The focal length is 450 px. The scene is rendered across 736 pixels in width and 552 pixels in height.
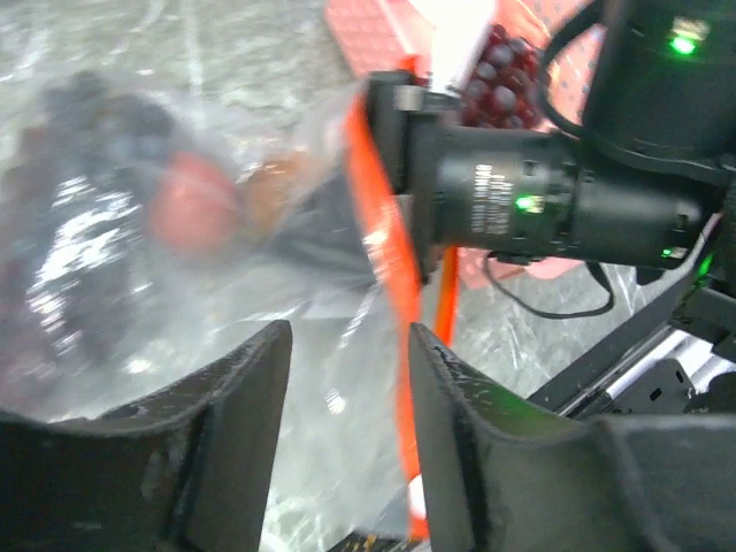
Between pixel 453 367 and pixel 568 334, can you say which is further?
pixel 568 334

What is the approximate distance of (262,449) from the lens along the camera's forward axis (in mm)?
107

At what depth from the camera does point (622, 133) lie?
0.500 ft

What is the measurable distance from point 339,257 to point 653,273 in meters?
0.15

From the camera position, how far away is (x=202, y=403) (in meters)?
0.08

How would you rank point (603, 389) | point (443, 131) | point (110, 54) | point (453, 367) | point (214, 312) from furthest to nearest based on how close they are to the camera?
point (603, 389) → point (110, 54) → point (214, 312) → point (443, 131) → point (453, 367)

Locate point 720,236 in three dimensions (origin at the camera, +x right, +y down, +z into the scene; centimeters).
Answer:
(12.7, -1.5, 16.0)

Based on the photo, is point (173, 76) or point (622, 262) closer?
point (622, 262)

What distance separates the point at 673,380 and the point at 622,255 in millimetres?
278

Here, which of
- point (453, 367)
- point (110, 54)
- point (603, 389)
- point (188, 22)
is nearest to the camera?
point (453, 367)

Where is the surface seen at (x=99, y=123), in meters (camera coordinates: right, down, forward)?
(-0.158, -0.092, 0.263)

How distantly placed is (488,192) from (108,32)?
30.4 centimetres

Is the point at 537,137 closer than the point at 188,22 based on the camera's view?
Yes

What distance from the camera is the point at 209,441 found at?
0.236 feet

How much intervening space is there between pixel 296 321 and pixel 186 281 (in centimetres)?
7.6

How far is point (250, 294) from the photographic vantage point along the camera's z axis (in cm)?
30.3

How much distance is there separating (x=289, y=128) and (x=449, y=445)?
1.017 feet

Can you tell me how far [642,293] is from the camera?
1.373 ft

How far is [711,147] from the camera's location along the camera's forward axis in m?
0.15

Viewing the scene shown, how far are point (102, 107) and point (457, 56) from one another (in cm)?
22.1

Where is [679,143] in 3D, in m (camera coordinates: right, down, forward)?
(0.102, -0.045, 0.146)

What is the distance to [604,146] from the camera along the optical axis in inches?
6.33

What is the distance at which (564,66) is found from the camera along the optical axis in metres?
0.42
